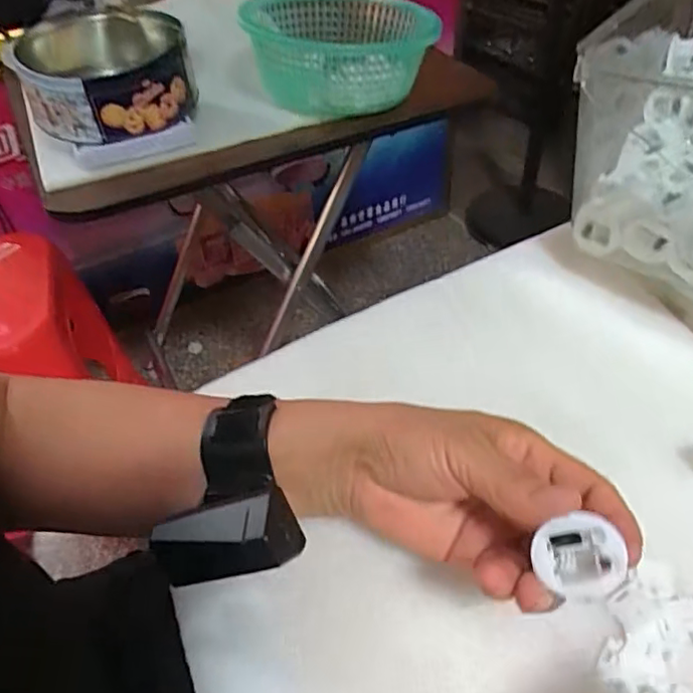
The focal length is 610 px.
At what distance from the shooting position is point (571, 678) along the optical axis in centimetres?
27.6

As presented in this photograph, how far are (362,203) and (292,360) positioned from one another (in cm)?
133.1

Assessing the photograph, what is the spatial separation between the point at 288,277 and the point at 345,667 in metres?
0.722

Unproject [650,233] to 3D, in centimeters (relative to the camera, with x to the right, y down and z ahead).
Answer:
(19.5, -7.3, 39.3)

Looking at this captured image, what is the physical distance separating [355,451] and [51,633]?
204mm

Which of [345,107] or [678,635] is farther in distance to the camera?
[345,107]

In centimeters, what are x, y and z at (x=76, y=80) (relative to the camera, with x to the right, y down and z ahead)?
(-27.8, -27.4, 62.1)

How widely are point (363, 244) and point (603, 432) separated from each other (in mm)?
1447

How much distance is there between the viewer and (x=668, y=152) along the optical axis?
460 millimetres

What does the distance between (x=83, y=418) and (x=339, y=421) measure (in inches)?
5.72

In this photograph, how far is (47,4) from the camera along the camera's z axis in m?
1.154

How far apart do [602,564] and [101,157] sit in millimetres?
664

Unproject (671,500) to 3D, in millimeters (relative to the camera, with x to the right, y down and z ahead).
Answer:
(179, 85, 339)

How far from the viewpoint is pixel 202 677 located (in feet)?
0.963

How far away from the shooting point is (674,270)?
40.0 cm

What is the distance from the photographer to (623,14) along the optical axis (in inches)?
15.49

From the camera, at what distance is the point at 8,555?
32.9 centimetres

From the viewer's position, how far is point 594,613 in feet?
0.961

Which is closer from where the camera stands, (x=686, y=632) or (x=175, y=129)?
(x=686, y=632)

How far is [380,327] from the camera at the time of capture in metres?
0.428

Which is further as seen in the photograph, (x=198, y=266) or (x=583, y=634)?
(x=198, y=266)

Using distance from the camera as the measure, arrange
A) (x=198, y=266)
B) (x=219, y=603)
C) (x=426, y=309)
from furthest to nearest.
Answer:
(x=198, y=266), (x=426, y=309), (x=219, y=603)

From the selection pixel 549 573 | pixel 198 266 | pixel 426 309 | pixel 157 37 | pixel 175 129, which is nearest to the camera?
pixel 549 573
